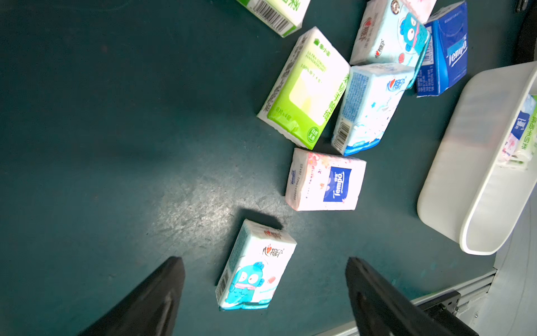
1. For the gripper to line up with the green packet at (308, 90), what vertical move in the end effector's frame is needed? I need it in centimetres. Use signs: + is down.
-7.0
2. How far forward, along the gripper's axis, is the green packet at (308, 90) from the tips of the jaws? I need it in centimetres.
9.0
3. Please say distance from gripper finger tip until the light blue cartoon packet at (263, 247). I need it in centimetres.
7.2
4. For the green packet at (308, 90), what's the left/right correction for the gripper? I need it in centimetres. Count right as positive.
3.2
